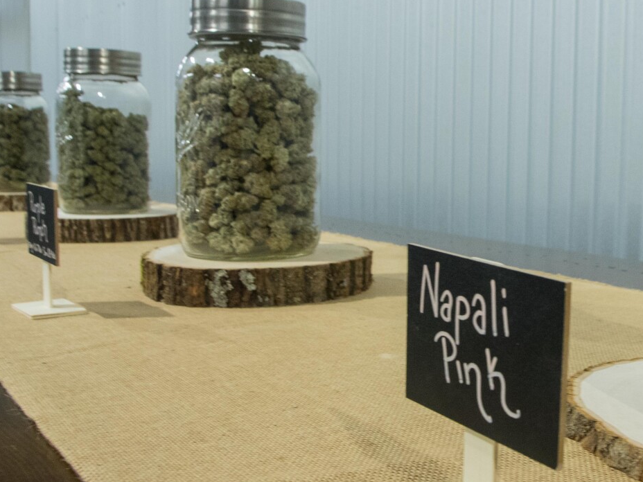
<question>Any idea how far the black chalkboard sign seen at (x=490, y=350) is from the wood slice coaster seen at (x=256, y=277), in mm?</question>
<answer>It comes to 552 mm.</answer>
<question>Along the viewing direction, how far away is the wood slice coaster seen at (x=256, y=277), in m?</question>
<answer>It's 1.027 m away.</answer>
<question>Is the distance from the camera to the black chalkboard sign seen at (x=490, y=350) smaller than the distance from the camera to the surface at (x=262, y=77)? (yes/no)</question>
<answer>yes</answer>
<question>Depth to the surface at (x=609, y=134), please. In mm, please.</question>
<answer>I'd estimate 1409 mm.</answer>
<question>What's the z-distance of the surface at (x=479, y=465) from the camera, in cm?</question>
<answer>Depth: 52.7 cm.</answer>
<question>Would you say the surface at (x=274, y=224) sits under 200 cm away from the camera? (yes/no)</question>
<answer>yes</answer>
